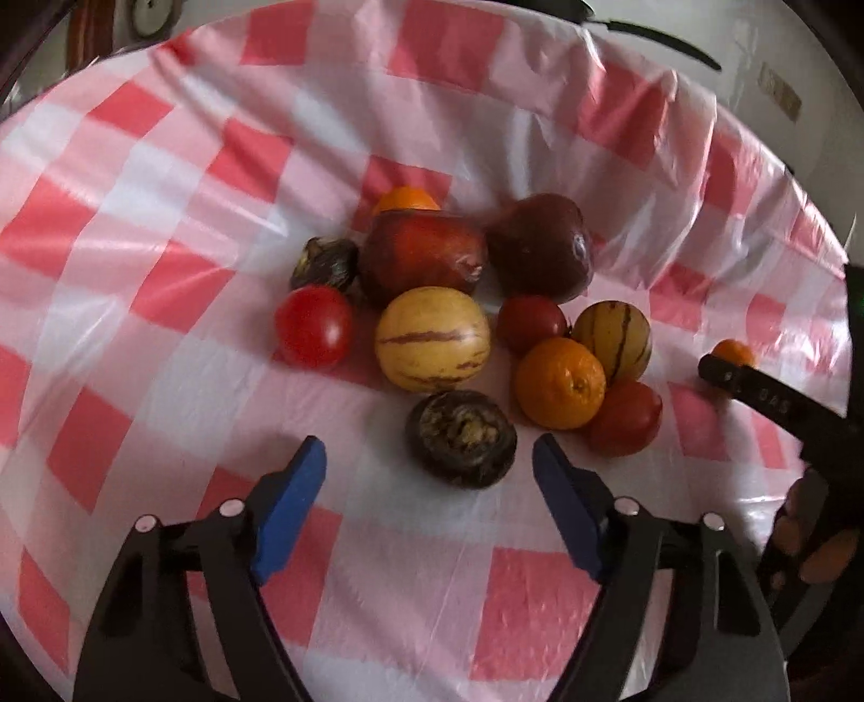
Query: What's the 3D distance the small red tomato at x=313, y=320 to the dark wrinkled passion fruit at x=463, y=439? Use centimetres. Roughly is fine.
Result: 7 centimetres
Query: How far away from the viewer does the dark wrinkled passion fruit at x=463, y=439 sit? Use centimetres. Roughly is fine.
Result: 11 centimetres
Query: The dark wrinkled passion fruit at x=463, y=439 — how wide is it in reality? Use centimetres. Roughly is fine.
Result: 4 centimetres
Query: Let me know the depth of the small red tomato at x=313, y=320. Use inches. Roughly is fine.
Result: 5 inches
